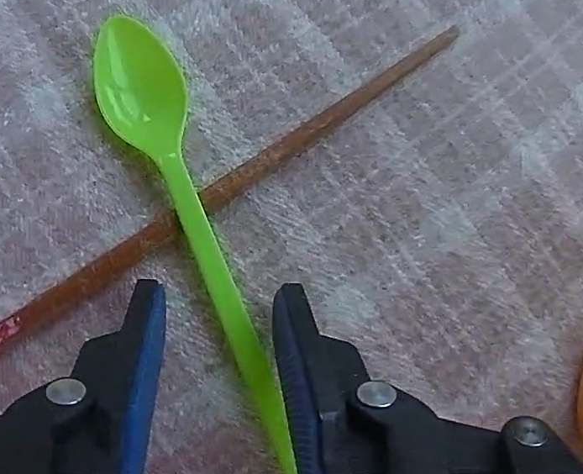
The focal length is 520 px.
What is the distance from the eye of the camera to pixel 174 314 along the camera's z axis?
13.3cm

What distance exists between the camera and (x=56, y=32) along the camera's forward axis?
0.456 ft

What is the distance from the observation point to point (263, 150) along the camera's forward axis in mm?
144

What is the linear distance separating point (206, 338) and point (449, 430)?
7.2cm

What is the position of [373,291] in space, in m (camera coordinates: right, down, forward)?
(0.023, 0.015, 0.144)

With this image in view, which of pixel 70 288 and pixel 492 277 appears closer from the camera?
pixel 70 288

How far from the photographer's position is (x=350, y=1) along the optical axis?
0.514ft

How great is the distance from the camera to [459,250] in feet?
0.492

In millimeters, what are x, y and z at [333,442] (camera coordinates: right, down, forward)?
(8, 33, 78)

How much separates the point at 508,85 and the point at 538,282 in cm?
6.7

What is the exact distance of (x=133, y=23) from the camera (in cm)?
13.6

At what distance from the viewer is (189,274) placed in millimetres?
136

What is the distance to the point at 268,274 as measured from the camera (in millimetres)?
139

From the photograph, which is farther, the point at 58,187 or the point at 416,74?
the point at 416,74

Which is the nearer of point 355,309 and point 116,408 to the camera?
point 116,408

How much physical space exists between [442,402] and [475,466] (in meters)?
0.069
